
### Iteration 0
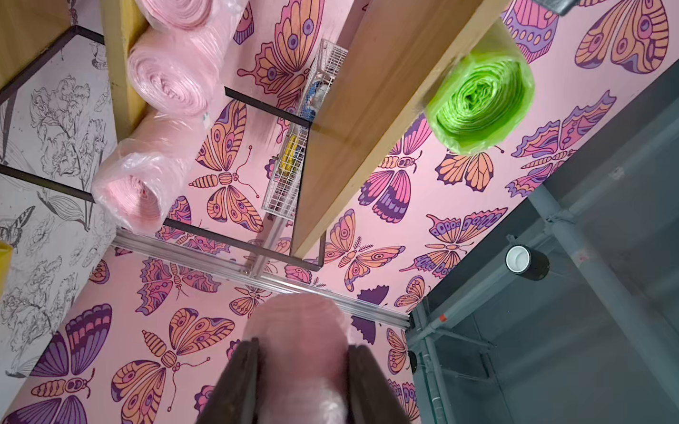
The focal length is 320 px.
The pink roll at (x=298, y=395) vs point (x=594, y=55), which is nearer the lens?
The pink roll at (x=298, y=395).
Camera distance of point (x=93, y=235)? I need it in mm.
671 millimeters.
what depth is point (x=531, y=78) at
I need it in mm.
171 millimeters.
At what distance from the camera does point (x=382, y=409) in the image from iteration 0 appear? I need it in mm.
75 millimeters.

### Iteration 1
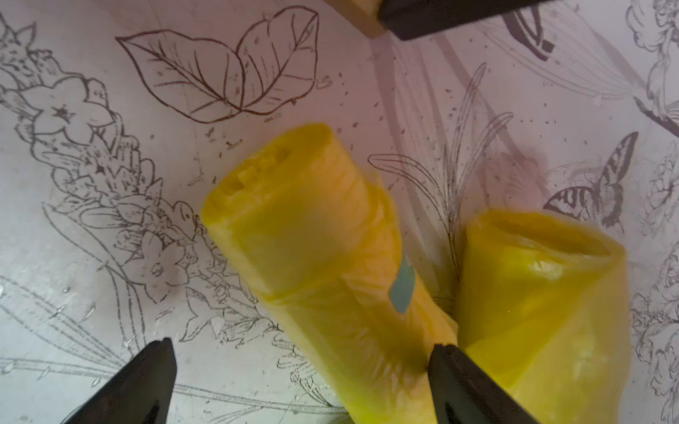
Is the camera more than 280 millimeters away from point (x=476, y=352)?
No.
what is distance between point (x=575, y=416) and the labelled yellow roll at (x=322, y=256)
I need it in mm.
125 millimeters.
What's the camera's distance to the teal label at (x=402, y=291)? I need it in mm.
96 millimeters.
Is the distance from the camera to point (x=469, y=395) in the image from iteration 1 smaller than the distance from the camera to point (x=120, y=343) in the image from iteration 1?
Yes.
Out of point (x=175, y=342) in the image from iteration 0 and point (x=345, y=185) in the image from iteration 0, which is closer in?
Point (x=345, y=185) in the image from iteration 0.
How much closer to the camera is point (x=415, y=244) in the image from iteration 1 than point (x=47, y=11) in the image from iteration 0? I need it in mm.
142 millimeters.
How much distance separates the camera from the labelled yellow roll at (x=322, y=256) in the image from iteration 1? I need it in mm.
82 millimeters.
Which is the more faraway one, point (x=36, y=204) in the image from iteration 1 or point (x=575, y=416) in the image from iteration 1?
Point (x=575, y=416) in the image from iteration 1.
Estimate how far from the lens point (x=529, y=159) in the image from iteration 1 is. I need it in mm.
182 millimeters.
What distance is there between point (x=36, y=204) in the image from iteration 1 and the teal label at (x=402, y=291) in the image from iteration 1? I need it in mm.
109 millimeters.
